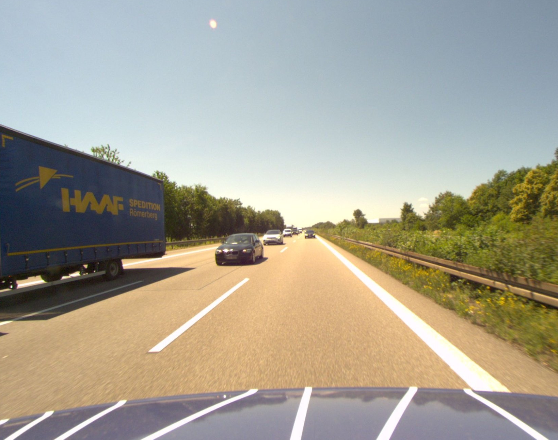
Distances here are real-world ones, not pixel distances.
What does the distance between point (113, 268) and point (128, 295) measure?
2.89 meters

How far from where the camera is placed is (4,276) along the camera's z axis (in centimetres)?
722

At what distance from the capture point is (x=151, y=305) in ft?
24.3

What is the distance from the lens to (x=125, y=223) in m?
11.7

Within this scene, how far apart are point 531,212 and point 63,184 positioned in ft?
204

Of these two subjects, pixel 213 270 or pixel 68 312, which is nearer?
pixel 68 312

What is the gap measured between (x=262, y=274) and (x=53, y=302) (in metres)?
6.02

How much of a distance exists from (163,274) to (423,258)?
32.5 ft

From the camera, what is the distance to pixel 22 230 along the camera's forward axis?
7.70 metres

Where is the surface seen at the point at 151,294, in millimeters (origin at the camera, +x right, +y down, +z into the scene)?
(-3476, 2080, 8910)

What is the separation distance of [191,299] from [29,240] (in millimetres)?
3929

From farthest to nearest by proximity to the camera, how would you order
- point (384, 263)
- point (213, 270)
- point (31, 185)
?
point (213, 270), point (384, 263), point (31, 185)

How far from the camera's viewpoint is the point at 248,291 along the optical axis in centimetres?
856

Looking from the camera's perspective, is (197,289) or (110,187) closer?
(197,289)

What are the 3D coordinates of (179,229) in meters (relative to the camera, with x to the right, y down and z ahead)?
(-14.38, 1.48, 47.75)

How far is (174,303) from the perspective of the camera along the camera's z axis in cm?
749

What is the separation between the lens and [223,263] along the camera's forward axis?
46.1ft

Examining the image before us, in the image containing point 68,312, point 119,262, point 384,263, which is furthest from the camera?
point 119,262

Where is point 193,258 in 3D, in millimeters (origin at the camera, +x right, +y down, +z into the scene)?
(-5236, 2481, 20112)

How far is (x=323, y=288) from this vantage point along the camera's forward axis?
8.37m

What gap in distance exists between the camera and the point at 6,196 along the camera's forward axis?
7.38 metres

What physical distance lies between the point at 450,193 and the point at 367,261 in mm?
63786

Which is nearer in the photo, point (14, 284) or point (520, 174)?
point (14, 284)
